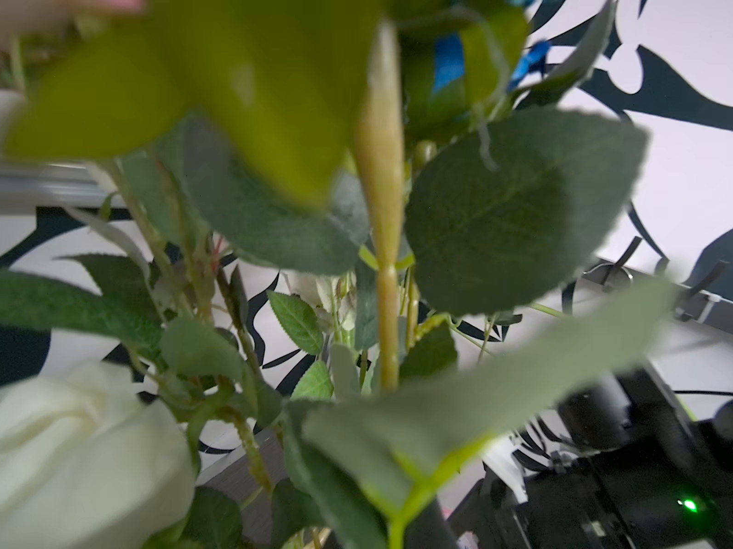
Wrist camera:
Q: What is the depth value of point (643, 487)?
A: 18.6 cm
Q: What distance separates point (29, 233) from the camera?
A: 25.7 cm
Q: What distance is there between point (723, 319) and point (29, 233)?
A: 68.2 cm
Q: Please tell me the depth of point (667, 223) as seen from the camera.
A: 36.6 cm
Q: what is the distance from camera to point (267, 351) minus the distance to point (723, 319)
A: 23.4 cm
